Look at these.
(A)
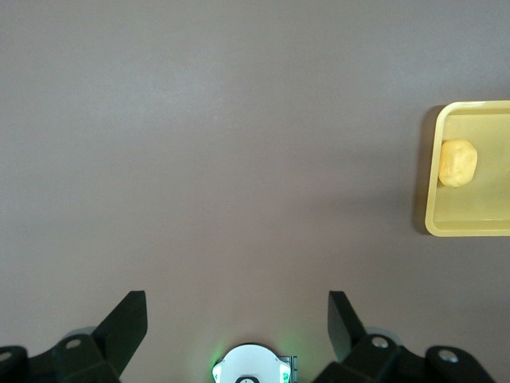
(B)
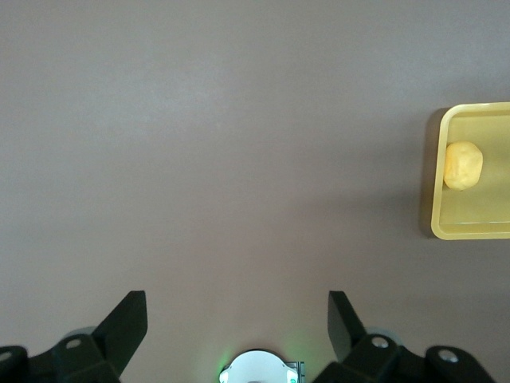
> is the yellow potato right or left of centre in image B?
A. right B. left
A
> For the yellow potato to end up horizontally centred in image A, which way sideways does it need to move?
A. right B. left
B
